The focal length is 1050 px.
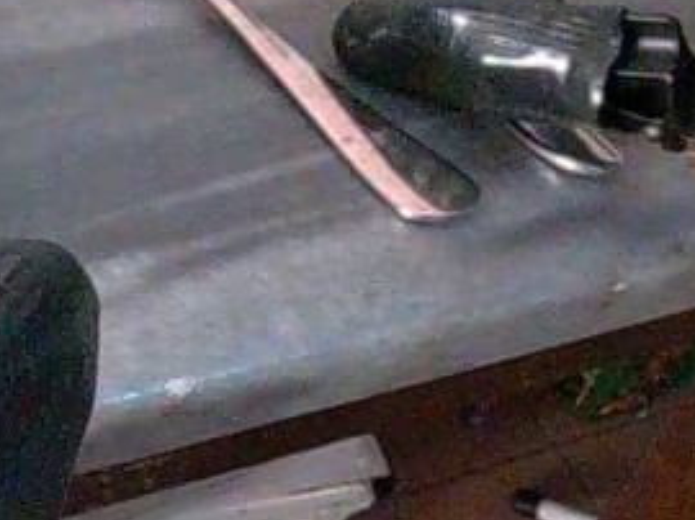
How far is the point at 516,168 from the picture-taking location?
232 millimetres

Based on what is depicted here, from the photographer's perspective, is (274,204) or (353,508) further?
(353,508)

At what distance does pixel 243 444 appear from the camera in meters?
0.19

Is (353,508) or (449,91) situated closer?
(449,91)

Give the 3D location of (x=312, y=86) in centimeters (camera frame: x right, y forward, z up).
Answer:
(-0.8, 23.1, 3.9)

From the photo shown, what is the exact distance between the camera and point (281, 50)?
23.8 cm

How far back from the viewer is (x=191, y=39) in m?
0.24

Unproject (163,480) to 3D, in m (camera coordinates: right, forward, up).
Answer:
(-0.033, 0.185, -0.039)

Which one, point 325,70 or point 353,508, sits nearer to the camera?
point 325,70

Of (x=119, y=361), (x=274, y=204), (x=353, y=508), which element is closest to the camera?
(x=119, y=361)

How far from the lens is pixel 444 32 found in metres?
0.22

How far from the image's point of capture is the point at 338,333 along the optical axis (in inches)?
7.44

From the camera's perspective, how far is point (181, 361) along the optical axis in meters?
0.18

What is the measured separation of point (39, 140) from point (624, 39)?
116mm

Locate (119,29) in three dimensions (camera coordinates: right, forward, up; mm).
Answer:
(-51, 235, 52)

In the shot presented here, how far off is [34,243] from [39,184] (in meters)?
0.10

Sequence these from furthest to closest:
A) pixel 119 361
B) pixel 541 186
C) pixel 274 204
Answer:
pixel 541 186, pixel 274 204, pixel 119 361

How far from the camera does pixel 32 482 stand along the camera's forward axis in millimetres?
86

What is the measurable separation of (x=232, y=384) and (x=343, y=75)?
9.1 cm

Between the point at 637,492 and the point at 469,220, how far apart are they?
42.2cm

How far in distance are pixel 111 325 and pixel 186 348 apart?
1.3cm

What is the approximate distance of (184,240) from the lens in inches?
7.62

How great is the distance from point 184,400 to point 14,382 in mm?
94
